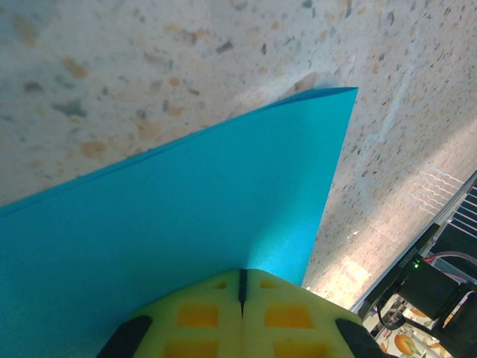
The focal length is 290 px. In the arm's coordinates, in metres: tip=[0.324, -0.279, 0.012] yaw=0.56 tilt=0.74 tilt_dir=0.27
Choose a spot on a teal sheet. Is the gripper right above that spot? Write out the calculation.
Teal sheet: pixel (229, 197)
Going straight down, the gripper lands at: (240, 283)
Gap right in the image ~ -0.004 m
Gap up in the image ~ 0.039 m
Image right, in the arm's axes = (cos(yaw), sin(yaw)) = (cos(0.56), sin(0.56)) = (0.847, 0.531)
Image up, in the arm's axes = (-sin(yaw), cos(yaw)) = (-0.531, 0.847)
Move = gap right * image right + gap up * image up = -0.004 * (0.847, 0.531) + 0.039 * (-0.531, 0.847) = (-0.024, 0.031) m
Goal = tip + move = (0.324, -0.279) + (-0.024, 0.031) = (0.300, -0.248) m
Length of the move = sqrt((-0.024)**2 + 0.031**2) = 0.039 m
Lined up (within 0.02 m)? 0.039 >= 0.02, so no
